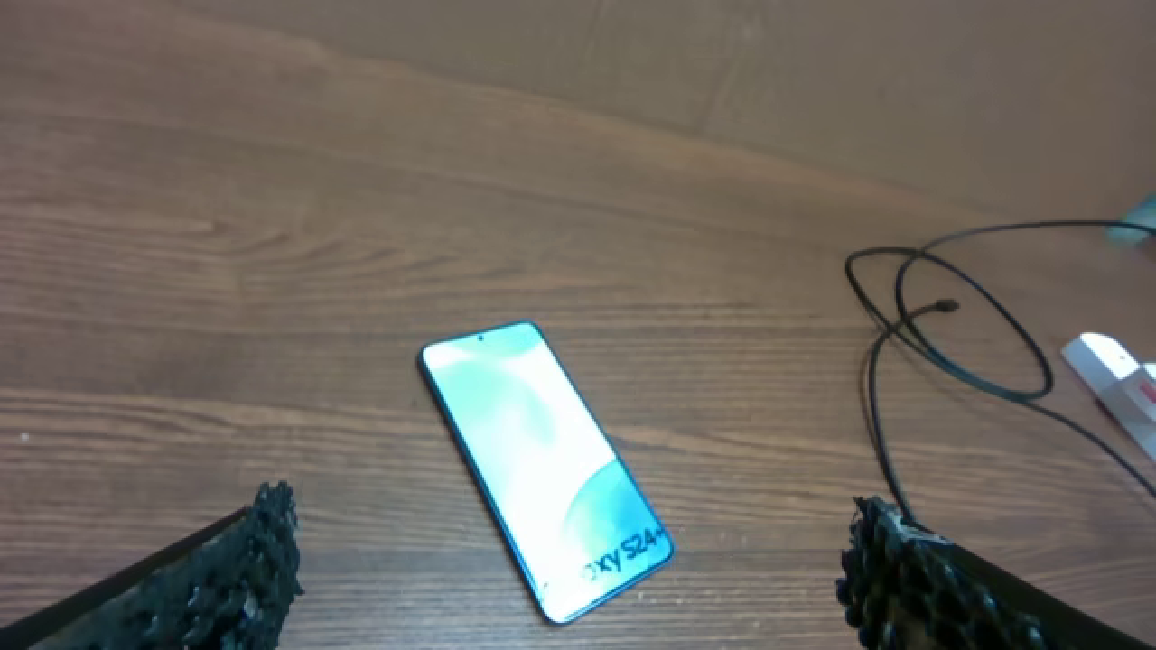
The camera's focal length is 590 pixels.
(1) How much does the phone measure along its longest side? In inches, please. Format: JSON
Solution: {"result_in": 6.1}
